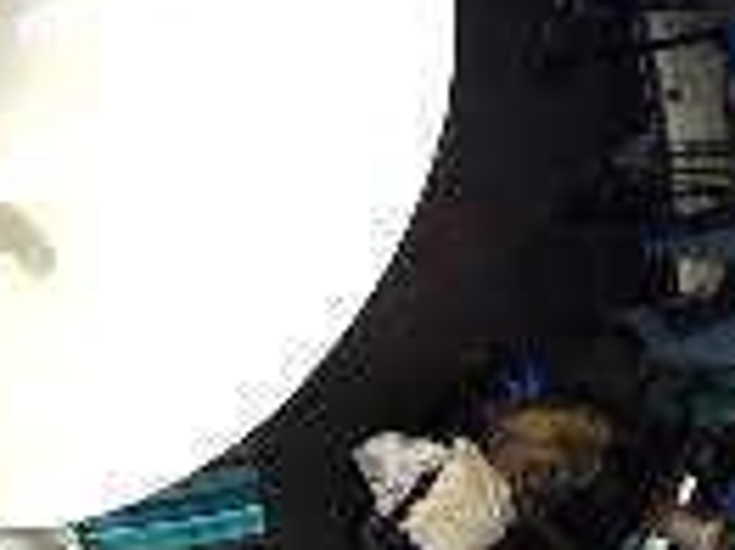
The nearer to the camera, of the spot at pixel (485, 244) and the spot at pixel (547, 412), is the spot at pixel (547, 412).
The nearer to the camera, of the spot at pixel (474, 496) and the spot at pixel (75, 19), is the spot at pixel (75, 19).
The nearer to the camera, of the spot at pixel (417, 395) and the spot at pixel (518, 463), is the spot at pixel (518, 463).
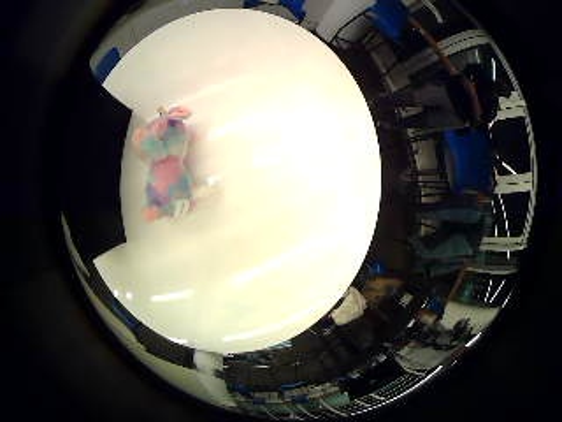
The nearer to the camera, of the spot at pixel (267, 166) and the spot at pixel (331, 173), is the spot at pixel (267, 166).
The nearer to the camera, of the spot at pixel (257, 262) and the spot at pixel (327, 292), is the spot at pixel (257, 262).
The nearer to the camera, of the spot at pixel (194, 197) and the spot at pixel (290, 234), is the spot at pixel (194, 197).
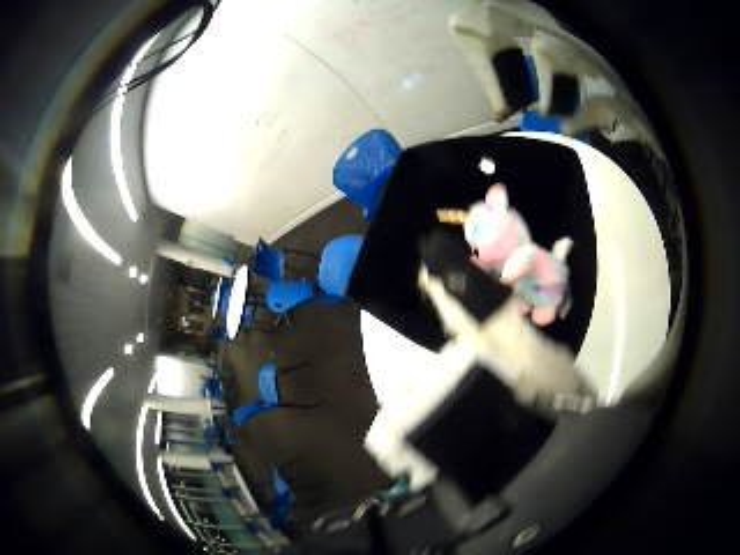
The nearer to the camera, of the spot at pixel (350, 412) and the spot at pixel (232, 211), is the spot at pixel (350, 412).
The nearer to the camera, of the spot at pixel (313, 241) and the spot at pixel (336, 135), is the spot at pixel (336, 135).
The nearer to the camera, of the spot at pixel (329, 415) and the spot at pixel (241, 278), is the spot at pixel (329, 415).
